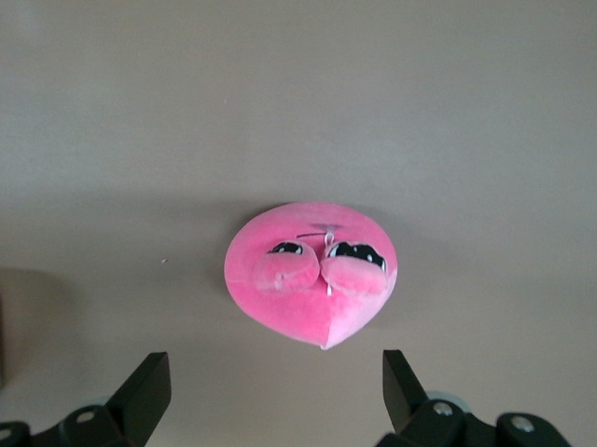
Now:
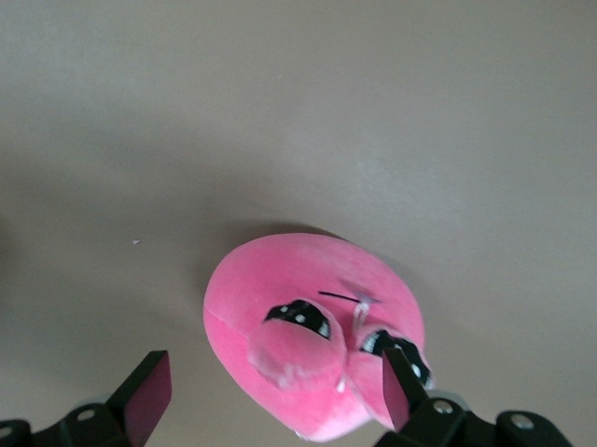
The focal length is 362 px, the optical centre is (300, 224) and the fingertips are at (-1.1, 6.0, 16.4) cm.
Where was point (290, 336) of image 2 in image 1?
[274, 258]
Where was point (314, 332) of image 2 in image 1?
[291, 253]
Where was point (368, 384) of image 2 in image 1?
[337, 274]
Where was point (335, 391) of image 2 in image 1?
[327, 296]
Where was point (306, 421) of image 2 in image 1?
[318, 327]
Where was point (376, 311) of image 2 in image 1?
[340, 235]
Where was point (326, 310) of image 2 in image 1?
[300, 242]
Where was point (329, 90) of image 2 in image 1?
[265, 97]
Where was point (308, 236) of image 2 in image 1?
[283, 206]
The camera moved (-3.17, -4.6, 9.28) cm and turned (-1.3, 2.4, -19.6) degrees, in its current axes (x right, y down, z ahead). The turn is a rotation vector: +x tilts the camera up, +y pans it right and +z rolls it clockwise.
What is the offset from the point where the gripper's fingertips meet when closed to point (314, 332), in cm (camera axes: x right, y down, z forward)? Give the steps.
In image 1: (291, 253)
Lens distortion: small
With the camera's turn undone = (291, 253) rotated by (1.3, -2.4, 19.6) degrees = (268, 238)
Parallax in y = 238 − 332 = -94 px
Pixels from centre = 238 − 224 = 14 px
Depth = (focal length × move down − pixels from centre × move ahead) / parallax = (362 × (-4.6) − 14 × 9.28) / (-94) = (-1665.2 − 129.92) / (-94) = -1795.12 / (-94) = 19.1 cm
Right of the camera = (x − centre x) × depth / focal length = (314 − 300) × 19.1 / 362 = 0.7 cm
Down from the camera = (y − centre y) × depth / focal length = (332 − 224) × 19.1 / 362 = 5.7 cm
Offset = (right, down, depth) − fingertips = (0.7, 5.7, 19.1) − (-1.1, 6.0, 16.4) = (1.8, -0.3, 2.7) cm
Is that point where the fingertips would close? no
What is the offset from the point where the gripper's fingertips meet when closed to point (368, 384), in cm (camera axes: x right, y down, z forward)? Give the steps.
In image 1: (337, 274)
Lens distortion: small
With the camera's turn undone = (337, 274) rotated by (1.3, -2.4, 19.6) degrees = (305, 273)
Parallax in y = 273 − 384 = -111 px
Pixels from centre = 273 − 224 = 49 px
Depth = (focal length × move down − pixels from centre × move ahead) / parallax = (362 × (-4.6) − 49 × 9.28) / (-111) = (-1665.2 − 454.72) / (-111) = -2119.92 / (-111) = 19.1 cm
Right of the camera = (x − centre x) × depth / focal length = (368 − 300) × 19.1 / 362 = 3.6 cm
Down from the camera = (y − centre y) × depth / focal length = (384 − 224) × 19.1 / 362 = 8.4 cm
Offset = (right, down, depth) − fingertips = (3.6, 8.4, 19.1) − (-1.1, 6.0, 16.4) = (4.7, 2.4, 2.7) cm
Is that point where the fingertips would close? no
